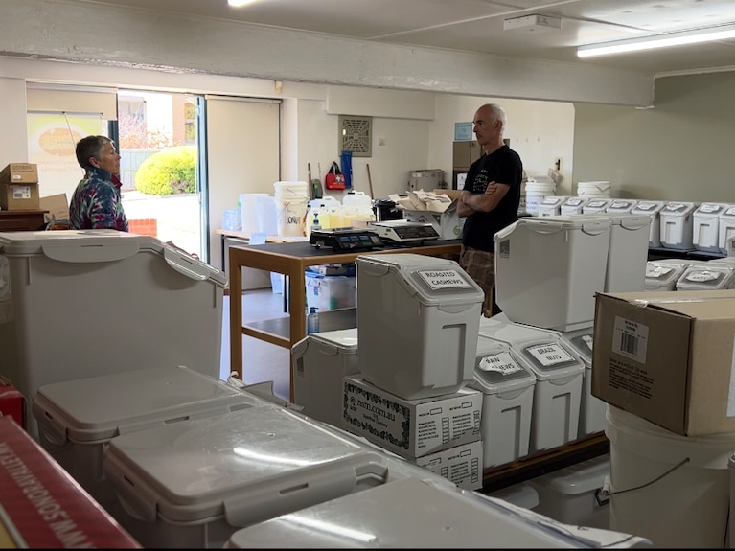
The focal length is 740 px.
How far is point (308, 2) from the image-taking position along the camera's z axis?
382 cm

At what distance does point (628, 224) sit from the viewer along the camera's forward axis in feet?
10.8

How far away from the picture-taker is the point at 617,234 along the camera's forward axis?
325cm

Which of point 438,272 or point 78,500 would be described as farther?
point 438,272

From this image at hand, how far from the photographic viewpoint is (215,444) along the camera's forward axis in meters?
1.10

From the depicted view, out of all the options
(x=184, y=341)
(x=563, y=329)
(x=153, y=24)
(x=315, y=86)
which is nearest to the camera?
(x=184, y=341)

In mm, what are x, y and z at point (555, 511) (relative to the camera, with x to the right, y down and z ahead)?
(769, 965, 3032)

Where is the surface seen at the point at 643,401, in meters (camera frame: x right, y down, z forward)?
(0.72, 0.33, 1.94)

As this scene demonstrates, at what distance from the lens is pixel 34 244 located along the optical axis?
66.9 inches

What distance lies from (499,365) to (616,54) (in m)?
3.92

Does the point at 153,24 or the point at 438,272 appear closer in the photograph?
the point at 438,272

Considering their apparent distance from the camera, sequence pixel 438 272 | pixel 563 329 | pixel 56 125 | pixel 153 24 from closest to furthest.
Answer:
1. pixel 438 272
2. pixel 563 329
3. pixel 153 24
4. pixel 56 125

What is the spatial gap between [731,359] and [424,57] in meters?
3.92

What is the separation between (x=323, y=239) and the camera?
4516 millimetres

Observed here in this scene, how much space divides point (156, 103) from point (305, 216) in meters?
2.33

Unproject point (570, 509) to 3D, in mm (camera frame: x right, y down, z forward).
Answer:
(822, 947, 3000)

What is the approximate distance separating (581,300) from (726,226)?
326 cm

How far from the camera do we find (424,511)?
91cm

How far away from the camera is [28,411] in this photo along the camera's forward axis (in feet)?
5.54

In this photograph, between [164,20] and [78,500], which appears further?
[164,20]

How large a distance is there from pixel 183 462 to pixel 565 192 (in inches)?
296

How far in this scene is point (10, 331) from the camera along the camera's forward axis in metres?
1.75

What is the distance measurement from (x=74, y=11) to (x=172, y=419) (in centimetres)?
323
